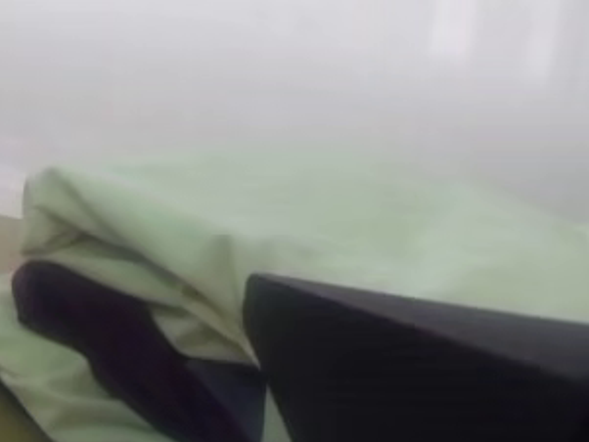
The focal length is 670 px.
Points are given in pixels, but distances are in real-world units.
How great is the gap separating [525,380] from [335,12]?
62.7 cm

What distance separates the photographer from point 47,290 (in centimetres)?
28.4

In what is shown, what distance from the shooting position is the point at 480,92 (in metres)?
0.706

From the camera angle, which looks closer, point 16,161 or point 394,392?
point 394,392

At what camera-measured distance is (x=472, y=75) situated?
2.291 feet

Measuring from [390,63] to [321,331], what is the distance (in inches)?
24.20

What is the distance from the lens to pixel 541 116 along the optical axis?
730 mm

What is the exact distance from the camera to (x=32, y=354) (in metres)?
0.279

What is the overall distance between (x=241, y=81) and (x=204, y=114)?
0.162 ft

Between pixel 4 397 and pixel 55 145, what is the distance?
1.251 ft

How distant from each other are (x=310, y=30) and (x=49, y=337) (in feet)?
1.491

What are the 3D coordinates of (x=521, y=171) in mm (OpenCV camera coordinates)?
(266, -46, 744)

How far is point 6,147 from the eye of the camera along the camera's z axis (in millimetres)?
625

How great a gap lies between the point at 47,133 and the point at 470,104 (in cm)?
44.7

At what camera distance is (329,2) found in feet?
2.120

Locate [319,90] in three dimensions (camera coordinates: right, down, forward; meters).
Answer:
(0.028, -0.127, 0.670)

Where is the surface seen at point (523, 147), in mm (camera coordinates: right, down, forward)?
(267, -71, 736)

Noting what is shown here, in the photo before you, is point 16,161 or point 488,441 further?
point 16,161

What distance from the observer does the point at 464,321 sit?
7.8 cm

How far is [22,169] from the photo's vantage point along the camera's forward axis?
0.634m
